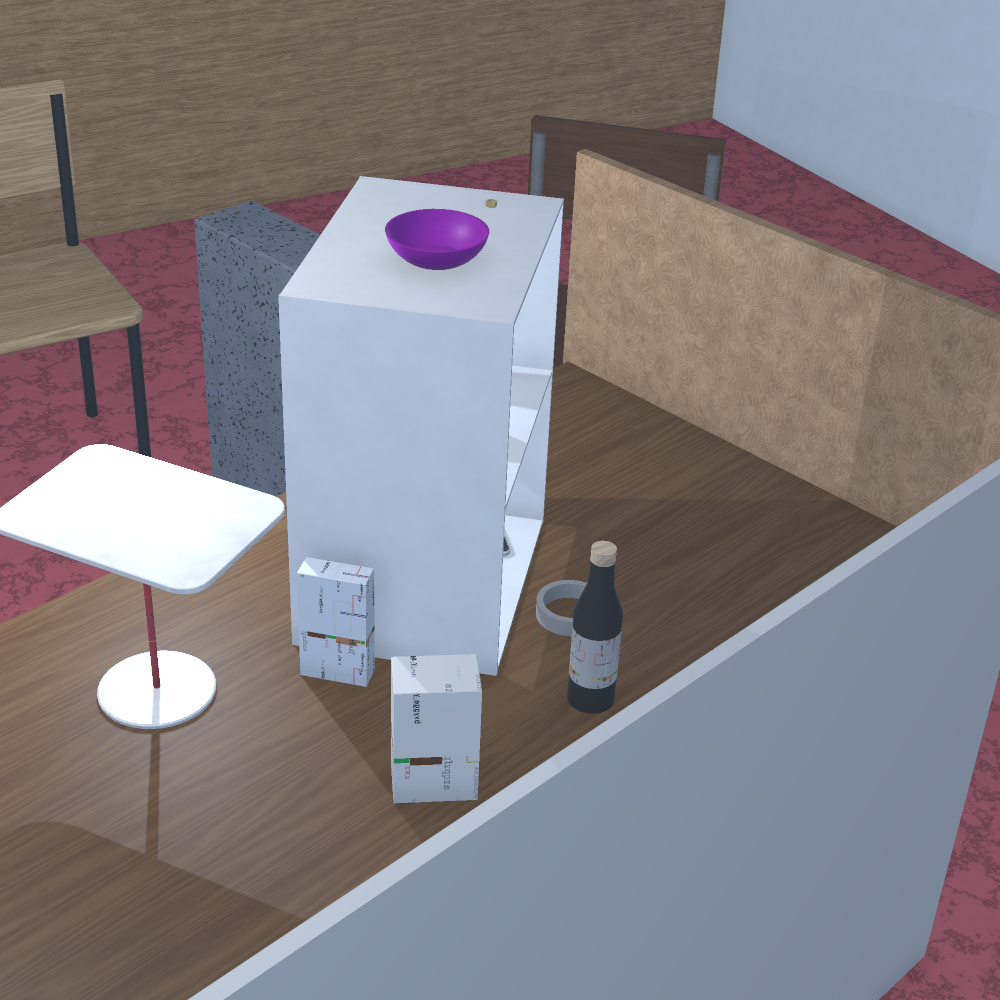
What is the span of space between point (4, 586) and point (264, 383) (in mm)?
701

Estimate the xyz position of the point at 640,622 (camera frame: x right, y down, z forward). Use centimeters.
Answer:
(18.8, 16.4, 222.5)

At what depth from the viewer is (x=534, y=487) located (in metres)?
2.380

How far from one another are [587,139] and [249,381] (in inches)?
35.07

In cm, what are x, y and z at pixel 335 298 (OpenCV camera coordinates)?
(-18.6, -22.8, 187.9)

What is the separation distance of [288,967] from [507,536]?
102.7 cm

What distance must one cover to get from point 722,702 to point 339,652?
51.3 centimetres

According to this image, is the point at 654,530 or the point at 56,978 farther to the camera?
the point at 654,530

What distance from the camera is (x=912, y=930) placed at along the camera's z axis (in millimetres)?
2659

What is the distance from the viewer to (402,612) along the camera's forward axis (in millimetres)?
2093

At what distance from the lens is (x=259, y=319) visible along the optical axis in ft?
11.199

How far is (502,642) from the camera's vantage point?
7.113 feet

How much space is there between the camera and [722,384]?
2.586 meters

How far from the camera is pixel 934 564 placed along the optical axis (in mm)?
2080

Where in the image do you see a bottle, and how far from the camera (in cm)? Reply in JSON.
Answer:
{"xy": [596, 636], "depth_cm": 199.9}

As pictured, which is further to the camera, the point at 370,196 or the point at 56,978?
the point at 370,196

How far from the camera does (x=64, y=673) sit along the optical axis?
209.2 cm

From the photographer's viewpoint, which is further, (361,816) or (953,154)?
(953,154)
